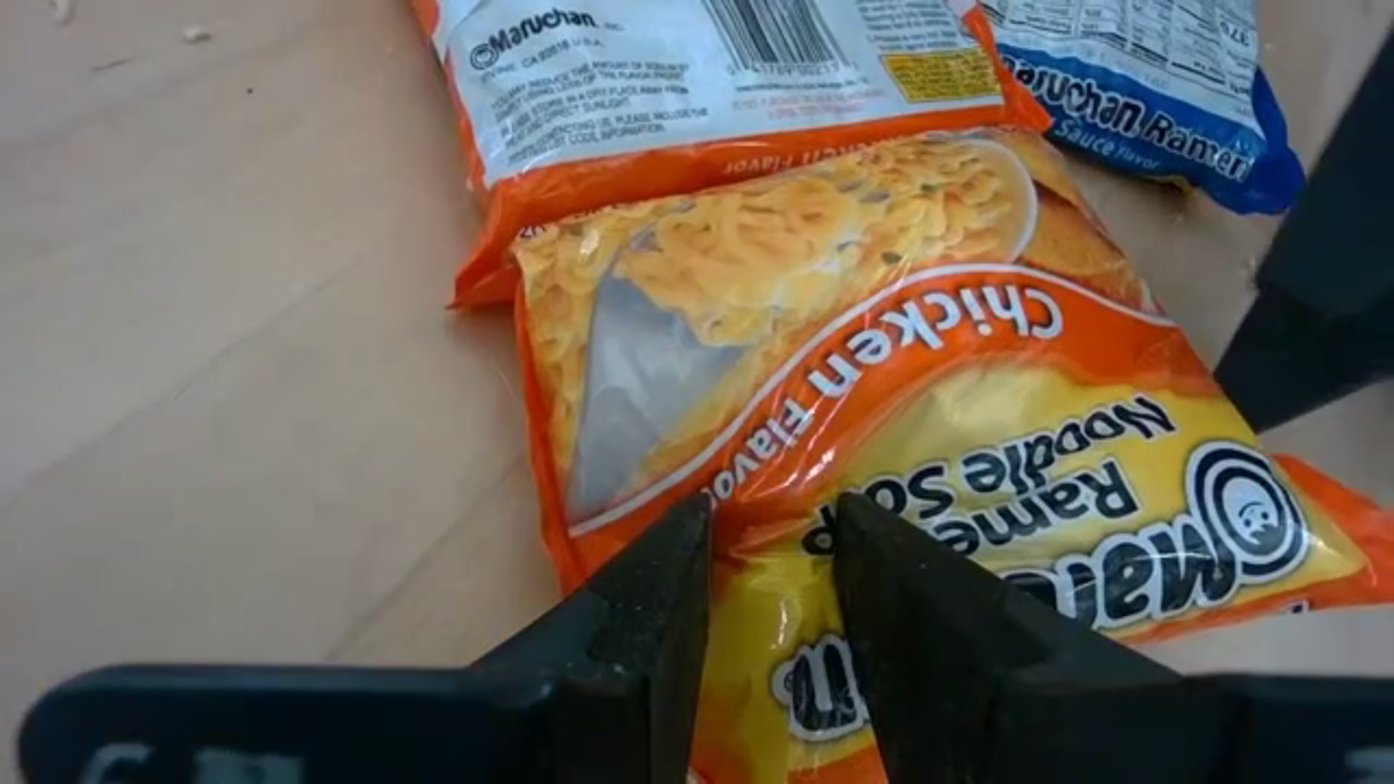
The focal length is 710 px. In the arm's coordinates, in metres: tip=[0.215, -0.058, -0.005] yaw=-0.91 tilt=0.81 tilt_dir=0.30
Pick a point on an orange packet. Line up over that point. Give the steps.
Orange packet: at (874, 373)
Going straight down, the gripper lands at: (768, 522)
Offset right in the image ≈ 0.011 m
Offset up in the image ≈ 0.019 m
Image right, in the arm's axes = (cos(yaw), sin(yaw)) = (cos(-0.91), sin(-0.91)) = (0.614, -0.790)
Image up, in the arm's axes = (-sin(yaw), cos(yaw)) = (0.790, 0.614)
Move = offset right · image right + offset up · image up = 0.011 · (0.614, -0.790) + 0.019 · (0.790, 0.614) = (0.022, 0.003) m
Goal = tip + move = (0.215, -0.058) + (0.022, 0.003) = (0.237, -0.055) m
Distance to move = √(0.022² + 0.003²) = 0.022 m
Lined up already (within 0.02 m)? 0.022 ≥ 0.02, so no
